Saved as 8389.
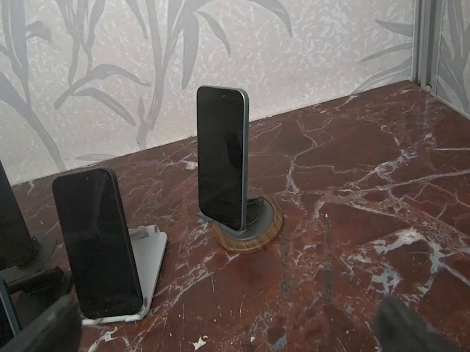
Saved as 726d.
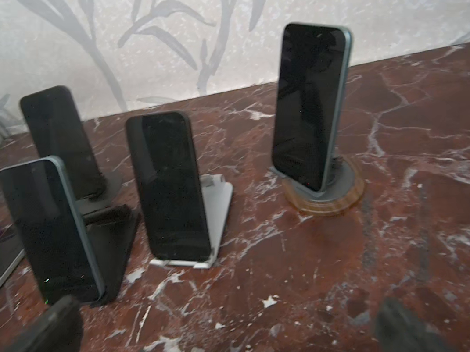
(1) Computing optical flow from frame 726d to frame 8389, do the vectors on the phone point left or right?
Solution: Left
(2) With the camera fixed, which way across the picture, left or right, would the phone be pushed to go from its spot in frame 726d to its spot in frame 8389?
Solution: Left
